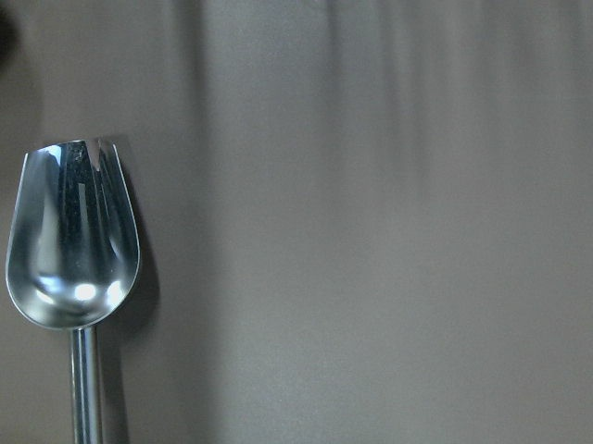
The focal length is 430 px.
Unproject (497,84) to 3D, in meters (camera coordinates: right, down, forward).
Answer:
(0.167, -0.114, 0.358)

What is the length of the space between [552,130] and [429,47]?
12.5 centimetres

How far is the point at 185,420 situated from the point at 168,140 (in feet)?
0.763

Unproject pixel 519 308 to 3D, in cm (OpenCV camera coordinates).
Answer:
(18.6, 7.4, 35.9)

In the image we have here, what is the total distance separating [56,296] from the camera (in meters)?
0.314

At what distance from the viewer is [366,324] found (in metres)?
0.357

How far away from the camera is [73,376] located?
30.4 centimetres

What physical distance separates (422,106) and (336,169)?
8.9cm

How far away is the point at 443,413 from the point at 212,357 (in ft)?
0.650

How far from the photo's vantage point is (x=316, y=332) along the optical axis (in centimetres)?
35.6

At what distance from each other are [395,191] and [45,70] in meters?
0.305

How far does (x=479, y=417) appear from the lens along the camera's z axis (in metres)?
0.358

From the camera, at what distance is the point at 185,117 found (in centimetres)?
35.4

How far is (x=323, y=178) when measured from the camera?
1.167ft

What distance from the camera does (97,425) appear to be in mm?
303

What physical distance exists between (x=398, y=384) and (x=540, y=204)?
0.629 feet

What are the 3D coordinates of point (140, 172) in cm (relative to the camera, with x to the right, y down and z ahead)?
(-13.0, -4.0, 35.3)

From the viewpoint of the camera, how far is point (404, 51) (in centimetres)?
35.7
